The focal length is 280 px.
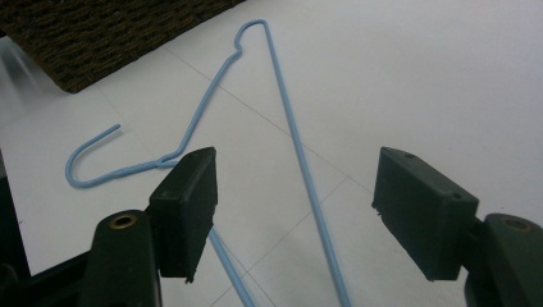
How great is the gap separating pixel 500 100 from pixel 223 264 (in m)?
0.24

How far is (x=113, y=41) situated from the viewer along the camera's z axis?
12.13 inches

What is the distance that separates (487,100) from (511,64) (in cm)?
5.3

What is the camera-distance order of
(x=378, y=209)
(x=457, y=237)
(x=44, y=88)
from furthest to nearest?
(x=44, y=88), (x=378, y=209), (x=457, y=237)

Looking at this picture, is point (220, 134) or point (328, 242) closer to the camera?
point (328, 242)

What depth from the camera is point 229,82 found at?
0.923ft

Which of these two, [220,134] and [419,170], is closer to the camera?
[419,170]

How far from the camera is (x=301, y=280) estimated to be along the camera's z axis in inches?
6.25

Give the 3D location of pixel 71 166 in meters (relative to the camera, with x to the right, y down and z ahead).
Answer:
(-0.175, 0.012, 0.242)

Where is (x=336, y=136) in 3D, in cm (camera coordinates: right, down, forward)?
(5.1, -1.3, 21.9)

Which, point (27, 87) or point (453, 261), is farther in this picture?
point (27, 87)

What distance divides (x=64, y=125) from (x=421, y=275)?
33.1 centimetres

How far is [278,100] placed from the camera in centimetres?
25.4

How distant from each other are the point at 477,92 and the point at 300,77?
5.82 inches

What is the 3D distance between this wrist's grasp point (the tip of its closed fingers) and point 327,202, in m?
0.08

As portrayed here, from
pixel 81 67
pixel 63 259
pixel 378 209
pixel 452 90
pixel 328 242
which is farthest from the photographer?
pixel 81 67

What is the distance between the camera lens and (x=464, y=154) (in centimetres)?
19.2

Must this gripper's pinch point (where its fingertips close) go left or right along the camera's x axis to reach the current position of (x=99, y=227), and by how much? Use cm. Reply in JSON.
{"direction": "left", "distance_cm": 4.9}

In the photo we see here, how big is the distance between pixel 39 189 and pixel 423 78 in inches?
13.46

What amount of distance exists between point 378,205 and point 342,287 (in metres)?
0.07

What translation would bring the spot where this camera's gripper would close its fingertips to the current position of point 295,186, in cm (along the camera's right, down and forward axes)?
(0.8, 1.7, 8.5)

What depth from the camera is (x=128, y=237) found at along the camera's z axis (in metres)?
0.06

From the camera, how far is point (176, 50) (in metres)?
0.33

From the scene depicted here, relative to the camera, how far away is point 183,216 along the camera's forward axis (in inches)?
2.76

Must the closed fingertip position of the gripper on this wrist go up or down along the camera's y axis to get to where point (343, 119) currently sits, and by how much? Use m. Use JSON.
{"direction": "up", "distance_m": 0.034}

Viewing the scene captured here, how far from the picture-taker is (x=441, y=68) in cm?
24.7

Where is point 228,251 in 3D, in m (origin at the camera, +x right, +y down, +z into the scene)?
(-0.027, 0.062, 0.176)
